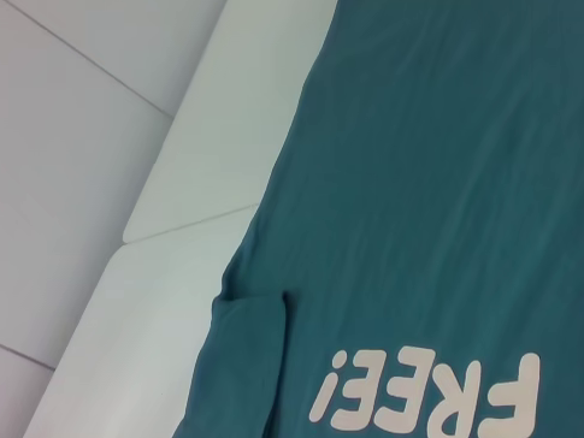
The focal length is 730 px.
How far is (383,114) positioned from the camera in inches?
24.54

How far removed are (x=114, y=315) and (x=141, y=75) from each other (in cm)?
38.7

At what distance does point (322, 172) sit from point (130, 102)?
0.488 meters

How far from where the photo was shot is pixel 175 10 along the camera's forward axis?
1113 millimetres

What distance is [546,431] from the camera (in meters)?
0.353

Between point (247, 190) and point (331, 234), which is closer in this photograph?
point (331, 234)

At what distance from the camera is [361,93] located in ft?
2.204

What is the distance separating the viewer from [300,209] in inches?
25.37

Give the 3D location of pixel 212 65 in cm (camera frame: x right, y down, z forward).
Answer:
(-11.4, -22.0, 105.7)

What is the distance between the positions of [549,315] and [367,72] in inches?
14.20

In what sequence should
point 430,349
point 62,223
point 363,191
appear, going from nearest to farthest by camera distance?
point 430,349 < point 363,191 < point 62,223

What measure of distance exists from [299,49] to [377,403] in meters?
0.501

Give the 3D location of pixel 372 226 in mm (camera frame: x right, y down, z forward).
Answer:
(61, 6, 550)

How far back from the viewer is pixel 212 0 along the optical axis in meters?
1.159

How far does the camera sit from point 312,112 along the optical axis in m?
0.725

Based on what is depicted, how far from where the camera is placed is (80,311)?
0.967 meters

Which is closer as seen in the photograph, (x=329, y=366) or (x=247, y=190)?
(x=329, y=366)

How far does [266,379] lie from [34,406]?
0.490m

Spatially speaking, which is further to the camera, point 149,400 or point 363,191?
point 149,400

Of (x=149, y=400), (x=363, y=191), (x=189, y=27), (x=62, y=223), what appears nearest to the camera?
(x=363, y=191)

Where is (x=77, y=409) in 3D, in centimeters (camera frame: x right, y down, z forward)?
(-22.7, 20.3, 79.0)

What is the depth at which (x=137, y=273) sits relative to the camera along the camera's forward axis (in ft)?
2.822

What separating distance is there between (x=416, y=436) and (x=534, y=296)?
0.104 metres
